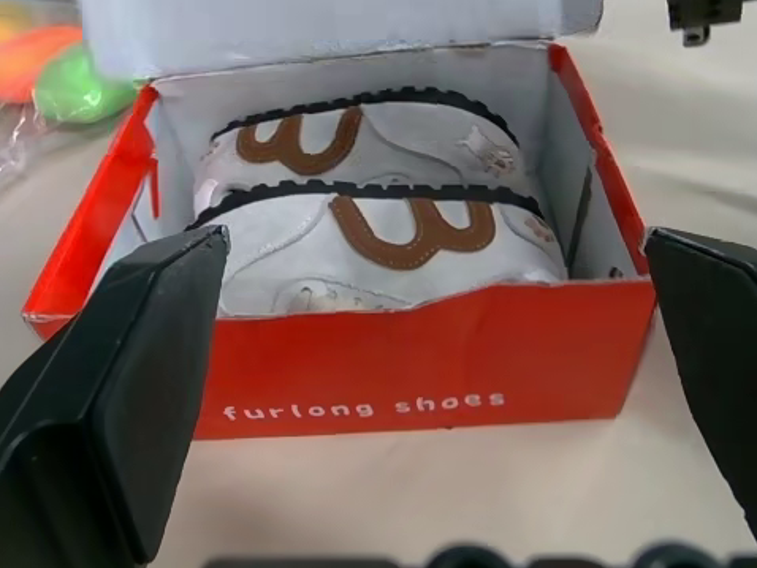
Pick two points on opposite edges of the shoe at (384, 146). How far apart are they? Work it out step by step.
Physical size ≈ 13.3 cm
Opposite edges: (205, 156), (515, 139)
Size in the image = sqrt((515 - 205)^2 + (156 - 139)^2) = 310 px
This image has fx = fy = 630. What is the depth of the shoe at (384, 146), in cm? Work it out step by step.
Depth = focal length * physical size / size in the image = 630 * 13.3 / 310 = 27.0 cm
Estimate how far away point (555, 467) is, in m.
0.21
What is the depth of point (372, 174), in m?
0.25
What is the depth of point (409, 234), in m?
0.22
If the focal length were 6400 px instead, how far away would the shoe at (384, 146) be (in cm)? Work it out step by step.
Depth = focal length * physical size / size in the image = 6400 * 13.3 / 310 = 274.6 cm
